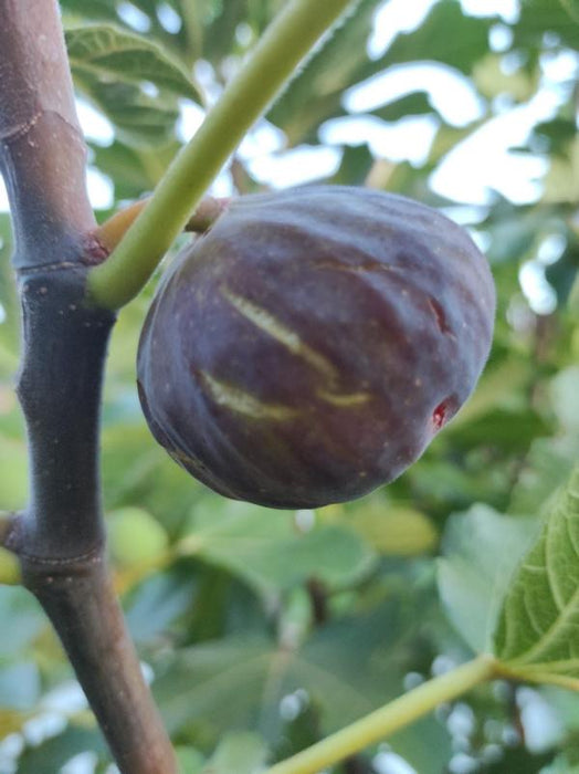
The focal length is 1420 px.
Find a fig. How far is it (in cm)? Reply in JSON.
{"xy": [313, 342], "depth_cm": 18.5}
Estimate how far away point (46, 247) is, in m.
0.195
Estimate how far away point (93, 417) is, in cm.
20.0
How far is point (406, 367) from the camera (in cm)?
19.0
